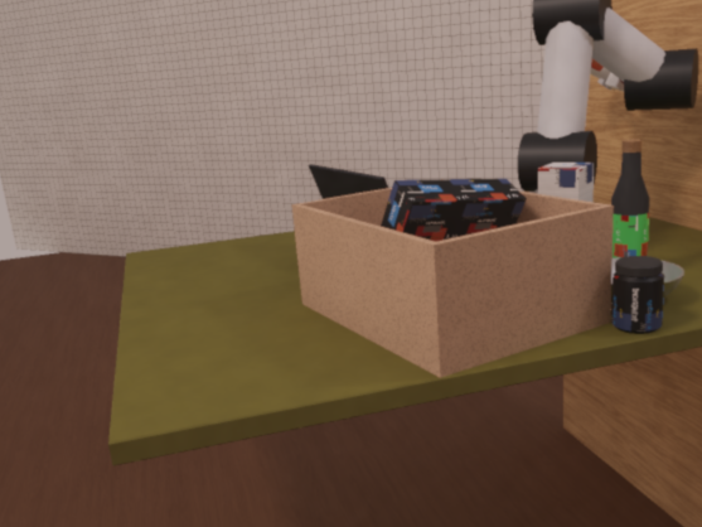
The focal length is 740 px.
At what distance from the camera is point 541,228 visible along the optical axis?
0.948m

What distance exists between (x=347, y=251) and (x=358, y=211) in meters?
0.206

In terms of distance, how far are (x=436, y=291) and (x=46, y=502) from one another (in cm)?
163.7

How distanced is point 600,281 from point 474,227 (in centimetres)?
19.6

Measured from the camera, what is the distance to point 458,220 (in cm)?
106.4

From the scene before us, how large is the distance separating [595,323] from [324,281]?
411 millimetres

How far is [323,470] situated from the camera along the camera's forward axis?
209.0 cm

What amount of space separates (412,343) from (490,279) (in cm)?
13.2

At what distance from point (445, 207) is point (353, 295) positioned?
18.5 centimetres

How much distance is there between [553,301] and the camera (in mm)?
984

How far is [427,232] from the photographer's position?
41.52 inches

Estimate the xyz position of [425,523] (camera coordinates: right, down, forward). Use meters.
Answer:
(0.184, 0.644, 1.801)

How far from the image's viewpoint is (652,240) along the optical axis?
147.5 cm

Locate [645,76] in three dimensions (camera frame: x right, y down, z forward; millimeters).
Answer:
(538, -341, 1348)

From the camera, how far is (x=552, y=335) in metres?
0.995

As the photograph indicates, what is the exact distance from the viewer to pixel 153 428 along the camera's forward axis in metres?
0.847

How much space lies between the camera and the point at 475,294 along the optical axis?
91.5 cm

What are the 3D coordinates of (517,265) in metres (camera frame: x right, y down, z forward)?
(0.213, 0.002, 0.940)
